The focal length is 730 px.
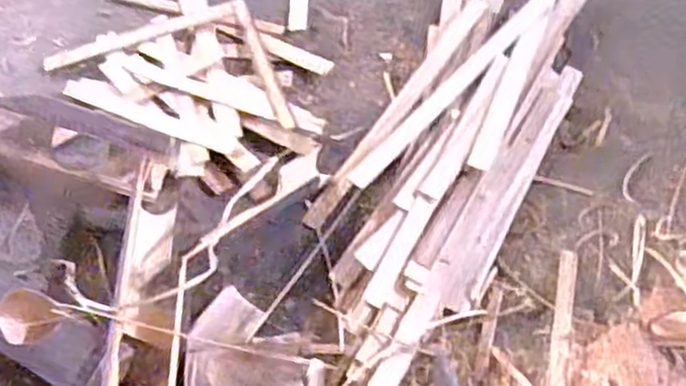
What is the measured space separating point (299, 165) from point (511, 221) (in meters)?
0.229

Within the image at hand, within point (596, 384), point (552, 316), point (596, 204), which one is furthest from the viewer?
point (596, 204)

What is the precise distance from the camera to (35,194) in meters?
0.773

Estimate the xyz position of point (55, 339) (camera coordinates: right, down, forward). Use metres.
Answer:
(-0.254, 0.131, 0.630)

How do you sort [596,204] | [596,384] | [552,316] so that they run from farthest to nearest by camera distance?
1. [596,204]
2. [552,316]
3. [596,384]

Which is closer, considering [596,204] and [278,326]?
[278,326]

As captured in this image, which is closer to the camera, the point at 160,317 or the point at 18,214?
the point at 160,317

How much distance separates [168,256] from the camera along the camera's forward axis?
2.417ft

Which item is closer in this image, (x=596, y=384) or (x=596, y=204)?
(x=596, y=384)

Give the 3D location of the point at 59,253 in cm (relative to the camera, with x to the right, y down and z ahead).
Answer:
(-30.5, 6.6, 77.3)

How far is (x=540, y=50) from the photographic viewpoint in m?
0.826

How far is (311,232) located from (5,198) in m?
0.327

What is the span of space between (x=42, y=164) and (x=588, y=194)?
576mm

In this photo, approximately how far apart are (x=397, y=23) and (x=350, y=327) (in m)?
0.408

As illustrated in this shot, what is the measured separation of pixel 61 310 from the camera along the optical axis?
2.081 ft

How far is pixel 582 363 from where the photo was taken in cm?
62.9

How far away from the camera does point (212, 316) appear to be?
684 mm

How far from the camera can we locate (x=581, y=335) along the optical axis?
65.2cm

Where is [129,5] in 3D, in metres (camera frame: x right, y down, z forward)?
(-0.271, -0.235, 0.935)

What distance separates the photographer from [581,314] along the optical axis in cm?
67.8

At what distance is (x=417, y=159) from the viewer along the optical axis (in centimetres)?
76.2

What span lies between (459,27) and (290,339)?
445 millimetres

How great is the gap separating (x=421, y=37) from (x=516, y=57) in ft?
0.408
